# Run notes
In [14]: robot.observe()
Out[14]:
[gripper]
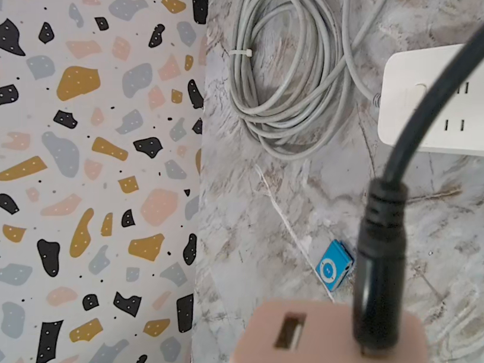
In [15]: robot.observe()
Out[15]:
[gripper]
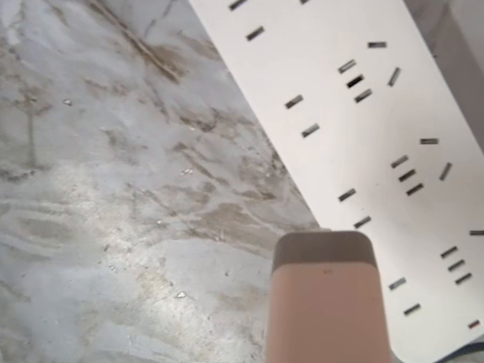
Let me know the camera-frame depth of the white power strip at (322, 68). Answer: 6.2 in
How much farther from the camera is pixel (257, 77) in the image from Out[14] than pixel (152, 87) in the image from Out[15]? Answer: 12.9 in
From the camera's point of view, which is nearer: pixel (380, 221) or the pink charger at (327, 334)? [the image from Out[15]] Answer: the pink charger at (327, 334)
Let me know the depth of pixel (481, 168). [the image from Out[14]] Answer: 10.7 in
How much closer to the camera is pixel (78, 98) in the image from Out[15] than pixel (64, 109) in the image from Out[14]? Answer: 16.8 in
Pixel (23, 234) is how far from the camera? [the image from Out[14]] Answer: 24.2 in
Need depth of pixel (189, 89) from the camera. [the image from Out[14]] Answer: 28.8 in
